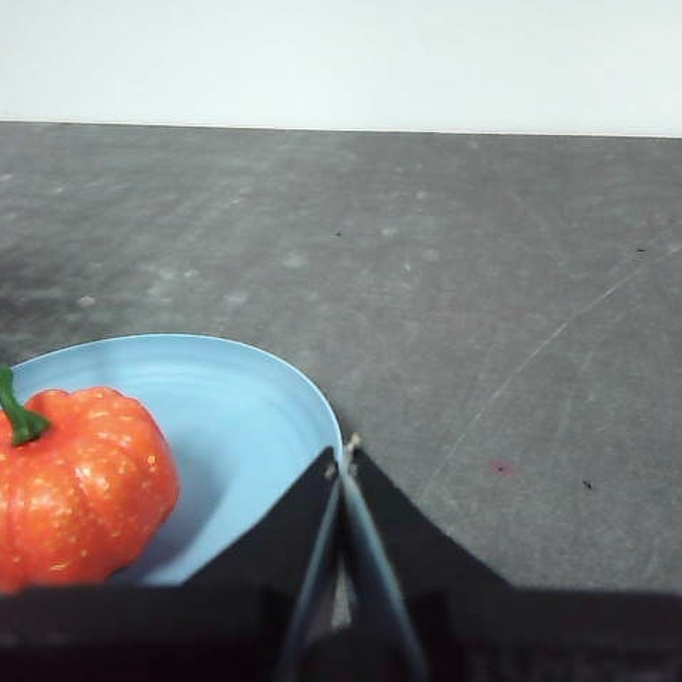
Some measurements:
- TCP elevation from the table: 0.117m
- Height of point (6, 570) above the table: 0.037m
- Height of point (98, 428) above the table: 0.058m
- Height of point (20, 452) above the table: 0.057m
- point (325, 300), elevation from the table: 0.000m
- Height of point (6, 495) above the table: 0.056m
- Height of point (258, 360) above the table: 0.022m
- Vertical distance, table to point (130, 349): 0.020m
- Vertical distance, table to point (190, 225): 0.000m
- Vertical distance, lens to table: 0.214m
